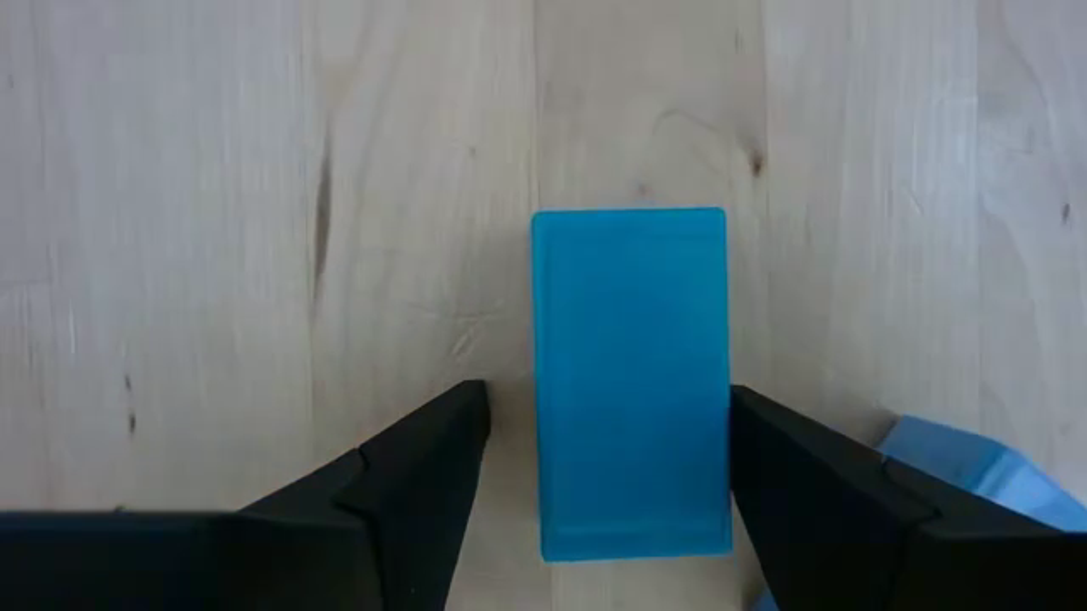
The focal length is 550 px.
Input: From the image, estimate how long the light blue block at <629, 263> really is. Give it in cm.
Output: 5.7 cm
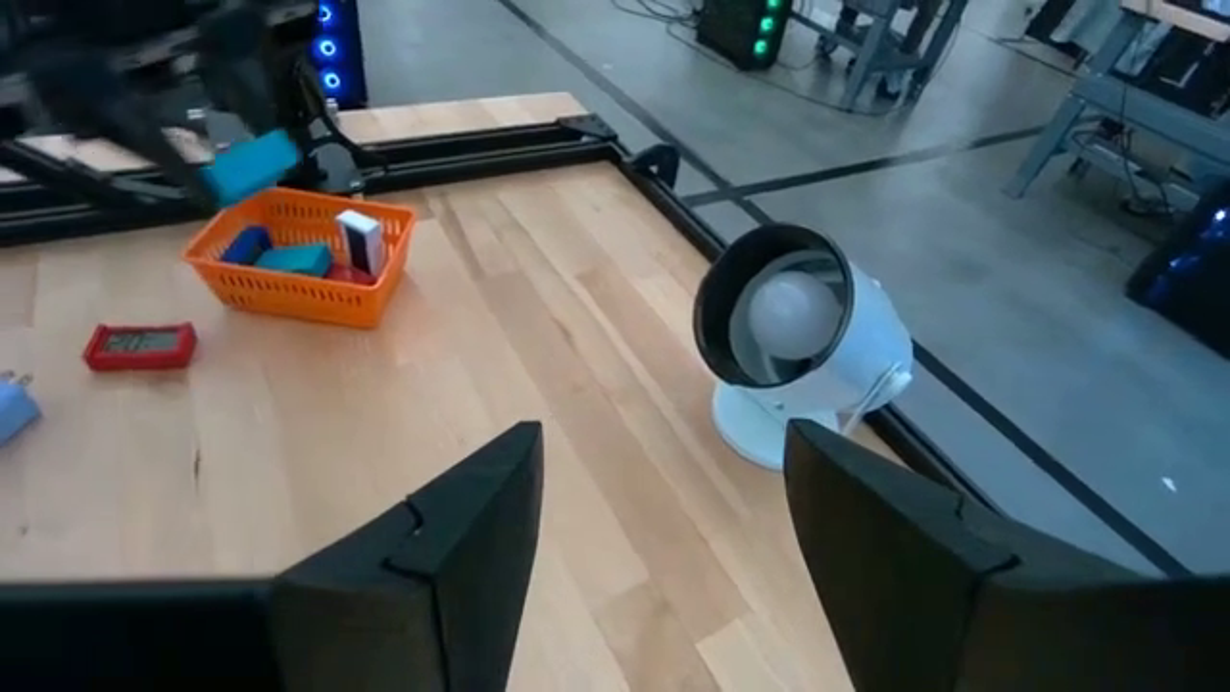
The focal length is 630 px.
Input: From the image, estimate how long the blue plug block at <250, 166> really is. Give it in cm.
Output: 4.3 cm
